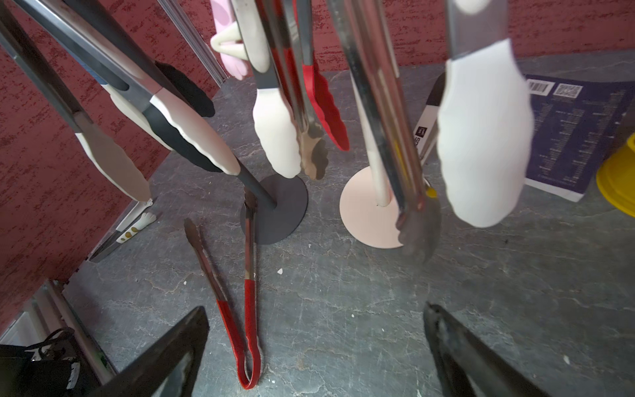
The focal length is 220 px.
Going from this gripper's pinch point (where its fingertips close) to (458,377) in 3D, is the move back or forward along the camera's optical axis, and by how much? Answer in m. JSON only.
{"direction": "back", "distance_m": 0.018}

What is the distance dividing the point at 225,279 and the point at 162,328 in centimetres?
12.8

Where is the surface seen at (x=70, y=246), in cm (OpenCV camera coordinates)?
(-63.3, 12.7, 58.1)

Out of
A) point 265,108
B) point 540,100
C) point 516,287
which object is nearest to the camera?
point 265,108

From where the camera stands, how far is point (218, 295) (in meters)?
0.36

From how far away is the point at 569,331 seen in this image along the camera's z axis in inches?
8.64

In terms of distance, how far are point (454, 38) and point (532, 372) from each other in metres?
0.30

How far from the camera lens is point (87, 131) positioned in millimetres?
206

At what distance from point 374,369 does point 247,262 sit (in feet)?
0.75

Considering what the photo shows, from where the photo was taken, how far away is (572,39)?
35.1 cm

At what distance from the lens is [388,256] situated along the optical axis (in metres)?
0.31

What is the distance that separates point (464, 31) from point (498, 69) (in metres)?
0.02

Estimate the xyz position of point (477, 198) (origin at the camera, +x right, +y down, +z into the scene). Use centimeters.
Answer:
(8.4, 0.2, 11.4)

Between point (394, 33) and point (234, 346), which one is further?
point (394, 33)

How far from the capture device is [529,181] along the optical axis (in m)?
0.29

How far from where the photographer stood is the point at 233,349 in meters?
0.31

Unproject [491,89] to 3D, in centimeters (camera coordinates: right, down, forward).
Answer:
(6.8, -3.8, 8.5)

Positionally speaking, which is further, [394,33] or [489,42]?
[394,33]

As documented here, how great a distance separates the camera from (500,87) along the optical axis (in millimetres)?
85

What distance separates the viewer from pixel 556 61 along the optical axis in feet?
1.21

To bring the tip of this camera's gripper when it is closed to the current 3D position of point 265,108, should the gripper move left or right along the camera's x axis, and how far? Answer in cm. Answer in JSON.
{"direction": "left", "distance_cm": 3.7}

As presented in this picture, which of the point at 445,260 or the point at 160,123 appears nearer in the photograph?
the point at 160,123

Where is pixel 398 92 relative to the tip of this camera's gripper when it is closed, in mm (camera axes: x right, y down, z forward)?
(39, -96, 10)

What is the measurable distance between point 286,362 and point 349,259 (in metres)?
0.15

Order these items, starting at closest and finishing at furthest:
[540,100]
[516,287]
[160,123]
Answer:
[160,123] < [516,287] < [540,100]

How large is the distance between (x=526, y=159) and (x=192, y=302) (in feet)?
1.49

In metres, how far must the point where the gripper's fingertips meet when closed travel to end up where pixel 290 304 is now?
0.25
